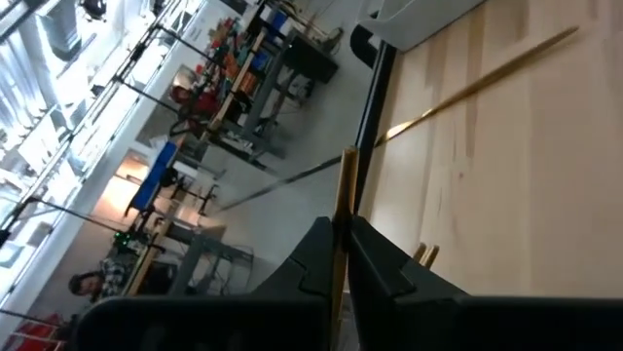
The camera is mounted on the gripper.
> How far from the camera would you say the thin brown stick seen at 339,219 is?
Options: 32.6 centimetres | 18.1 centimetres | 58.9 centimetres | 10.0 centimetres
10.0 centimetres
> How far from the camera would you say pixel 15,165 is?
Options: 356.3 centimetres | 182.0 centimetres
356.3 centimetres
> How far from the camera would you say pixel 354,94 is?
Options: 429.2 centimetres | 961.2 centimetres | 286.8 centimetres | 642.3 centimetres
286.8 centimetres
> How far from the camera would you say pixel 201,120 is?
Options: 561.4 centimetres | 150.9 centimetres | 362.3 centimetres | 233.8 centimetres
362.3 centimetres
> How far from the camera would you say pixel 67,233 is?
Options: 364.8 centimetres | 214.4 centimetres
364.8 centimetres
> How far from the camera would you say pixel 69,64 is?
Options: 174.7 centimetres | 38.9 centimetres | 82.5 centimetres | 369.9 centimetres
369.9 centimetres
